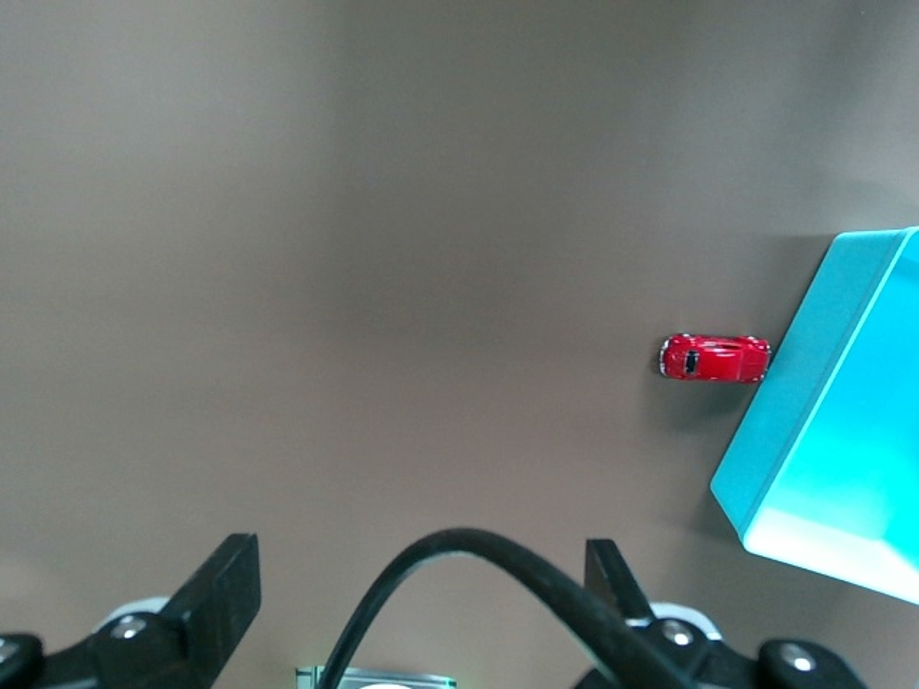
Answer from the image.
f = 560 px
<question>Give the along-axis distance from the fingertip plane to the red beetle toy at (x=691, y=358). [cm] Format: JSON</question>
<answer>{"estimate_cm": 37}</answer>
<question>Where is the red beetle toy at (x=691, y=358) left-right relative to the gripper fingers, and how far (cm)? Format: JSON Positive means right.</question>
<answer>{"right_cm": 23}</answer>
